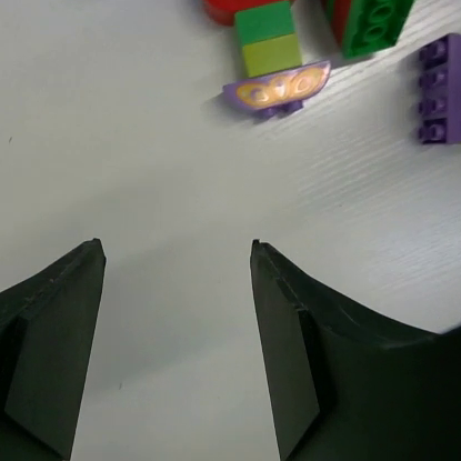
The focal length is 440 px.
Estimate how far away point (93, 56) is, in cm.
28.3
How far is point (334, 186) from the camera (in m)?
0.284
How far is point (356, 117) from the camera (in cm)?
27.9
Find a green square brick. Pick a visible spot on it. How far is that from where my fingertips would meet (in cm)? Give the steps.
Where the fingertips would meet: pixel (175, 249), depth ≈ 14.9 cm
Green square brick: pixel (261, 22), depth ≈ 24.7 cm
Forward = object depth - fingertip depth = 24.7 - 14.9 = 9.8 cm
Right of the fingertips ≈ 4.5 cm
Down from the fingertips ≈ -11.7 cm
Straight-line distance = sqrt(forward^2 + right^2 + down^2) = sqrt(9.8^2 + 4.5^2 + (-11.7)^2) = 15.9 cm
